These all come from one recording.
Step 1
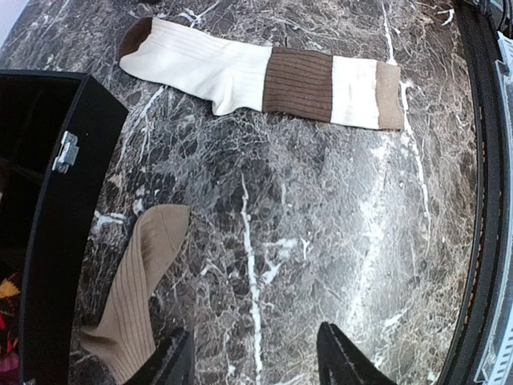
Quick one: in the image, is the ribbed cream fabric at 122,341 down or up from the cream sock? down
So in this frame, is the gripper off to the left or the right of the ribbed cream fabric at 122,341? right
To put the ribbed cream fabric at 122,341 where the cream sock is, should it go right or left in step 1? right
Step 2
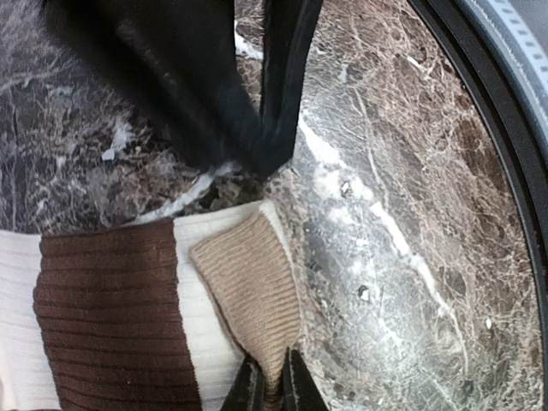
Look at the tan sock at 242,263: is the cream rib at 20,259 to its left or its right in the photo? left
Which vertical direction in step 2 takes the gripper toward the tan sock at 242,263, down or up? up
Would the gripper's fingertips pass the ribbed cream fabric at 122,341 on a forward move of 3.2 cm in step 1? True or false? false
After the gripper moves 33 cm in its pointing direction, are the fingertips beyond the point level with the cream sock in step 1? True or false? true
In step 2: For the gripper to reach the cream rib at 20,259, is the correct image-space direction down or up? up
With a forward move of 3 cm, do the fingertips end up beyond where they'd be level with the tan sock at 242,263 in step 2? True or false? true
